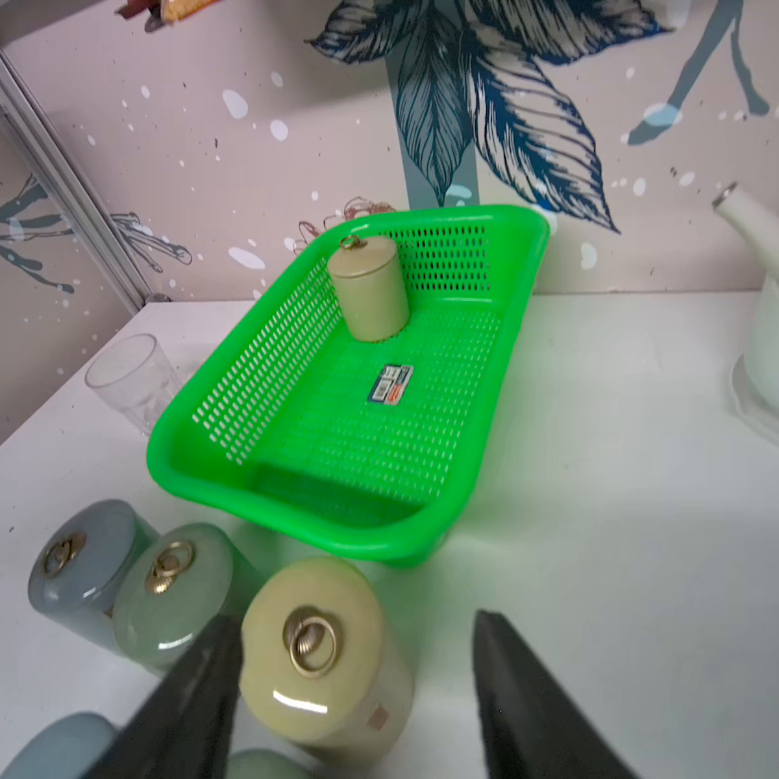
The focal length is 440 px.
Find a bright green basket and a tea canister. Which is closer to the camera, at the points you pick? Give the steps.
Bright green basket: at (274, 445), depth ≈ 44.8 cm
Tea canister: at (326, 685), depth ≈ 19.8 cm
Comparison: 19.8 < 44.8
Closer to the camera: tea canister
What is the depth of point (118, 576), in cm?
29.2
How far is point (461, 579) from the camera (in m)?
0.305
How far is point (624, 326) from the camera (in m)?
0.425
